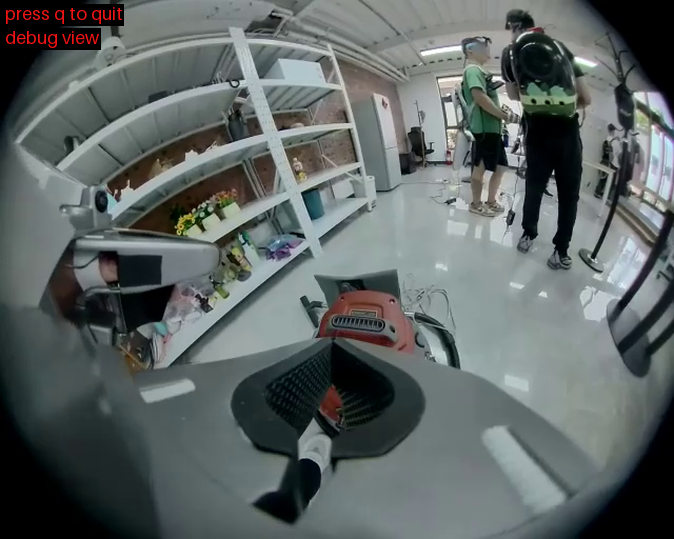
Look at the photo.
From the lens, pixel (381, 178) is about 220 cm away.
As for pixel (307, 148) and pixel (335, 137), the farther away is pixel (335, 137).
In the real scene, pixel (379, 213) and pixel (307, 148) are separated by 118 cm, point to point.
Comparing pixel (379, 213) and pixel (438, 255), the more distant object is pixel (379, 213).
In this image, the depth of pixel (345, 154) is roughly 213 cm.
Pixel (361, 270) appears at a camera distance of 106 cm.
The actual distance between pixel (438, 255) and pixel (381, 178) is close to 177 cm.
